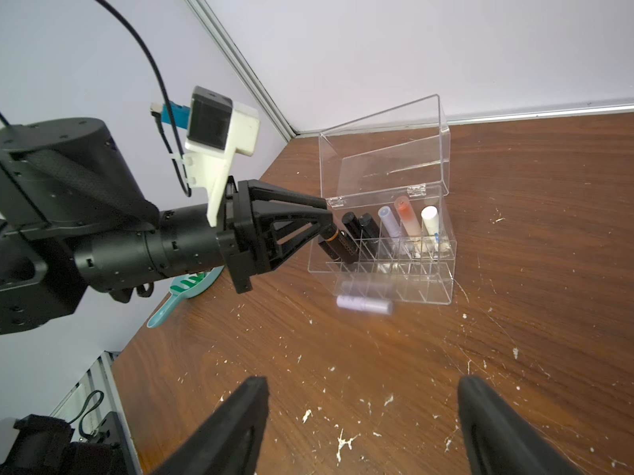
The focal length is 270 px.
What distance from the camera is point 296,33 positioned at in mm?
592

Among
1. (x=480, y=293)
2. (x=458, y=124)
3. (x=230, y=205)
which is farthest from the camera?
(x=458, y=124)

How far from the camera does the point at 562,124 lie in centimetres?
36.1

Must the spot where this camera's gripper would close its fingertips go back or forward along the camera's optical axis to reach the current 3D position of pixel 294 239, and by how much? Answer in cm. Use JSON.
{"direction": "forward", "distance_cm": 19.1}

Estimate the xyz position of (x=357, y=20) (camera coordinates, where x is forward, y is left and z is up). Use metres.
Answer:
(0.485, -0.077, 0.375)

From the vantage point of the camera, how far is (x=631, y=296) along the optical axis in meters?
0.216

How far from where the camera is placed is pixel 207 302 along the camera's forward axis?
0.593 m

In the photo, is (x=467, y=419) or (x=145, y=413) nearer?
(x=467, y=419)

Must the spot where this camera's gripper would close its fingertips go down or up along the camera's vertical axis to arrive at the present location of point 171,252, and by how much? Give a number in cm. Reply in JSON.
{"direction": "up", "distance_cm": 3.9}

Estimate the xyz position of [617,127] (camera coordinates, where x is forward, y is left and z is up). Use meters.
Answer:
(0.313, -0.412, 0.141)

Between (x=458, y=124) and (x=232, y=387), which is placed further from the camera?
(x=458, y=124)

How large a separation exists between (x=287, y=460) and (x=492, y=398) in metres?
0.324

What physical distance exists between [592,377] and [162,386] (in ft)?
2.016

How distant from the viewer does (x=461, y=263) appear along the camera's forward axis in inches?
12.98

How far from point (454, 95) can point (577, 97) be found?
0.186m

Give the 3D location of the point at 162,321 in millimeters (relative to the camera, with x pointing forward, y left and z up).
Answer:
(600, 317, -164)

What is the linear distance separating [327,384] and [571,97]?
528 mm

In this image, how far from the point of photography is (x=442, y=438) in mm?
242

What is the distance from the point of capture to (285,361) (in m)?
0.396

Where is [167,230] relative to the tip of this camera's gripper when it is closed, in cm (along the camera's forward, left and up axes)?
(14.5, 13.5, 5.6)

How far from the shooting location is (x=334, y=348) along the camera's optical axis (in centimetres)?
36.4

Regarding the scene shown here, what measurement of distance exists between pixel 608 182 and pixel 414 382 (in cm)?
32.7

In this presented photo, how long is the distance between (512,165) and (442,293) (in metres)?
0.226

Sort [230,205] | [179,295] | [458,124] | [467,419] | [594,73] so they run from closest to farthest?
[467,419]
[230,205]
[594,73]
[458,124]
[179,295]

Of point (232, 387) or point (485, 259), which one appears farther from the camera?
point (232, 387)

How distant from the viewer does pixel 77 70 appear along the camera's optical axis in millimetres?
581

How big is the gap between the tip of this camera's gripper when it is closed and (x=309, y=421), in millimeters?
281
